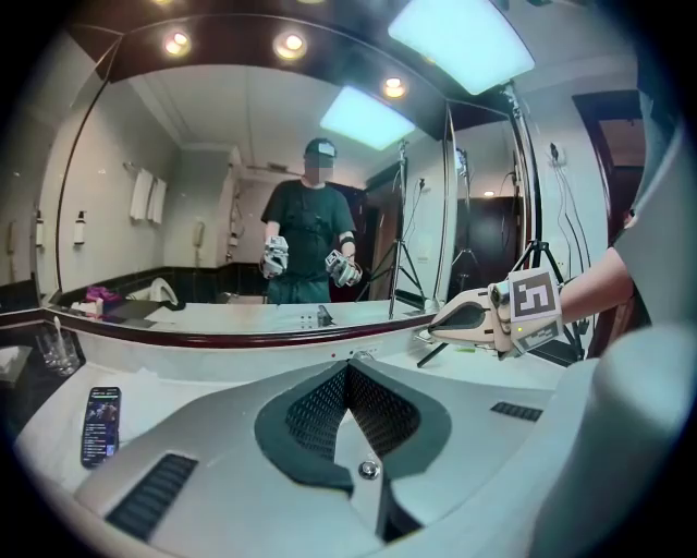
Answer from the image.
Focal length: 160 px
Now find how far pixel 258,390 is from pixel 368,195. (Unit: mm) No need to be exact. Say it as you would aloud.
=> two thousand one hundred fifty-one millimetres
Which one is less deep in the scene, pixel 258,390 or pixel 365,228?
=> pixel 258,390
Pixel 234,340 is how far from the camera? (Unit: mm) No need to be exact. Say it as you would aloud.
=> two hundred ninety-nine millimetres
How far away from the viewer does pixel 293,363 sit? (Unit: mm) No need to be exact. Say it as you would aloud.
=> three hundred sixty-three millimetres
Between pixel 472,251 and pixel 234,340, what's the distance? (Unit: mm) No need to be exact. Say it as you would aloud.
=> one thousand ninety-seven millimetres
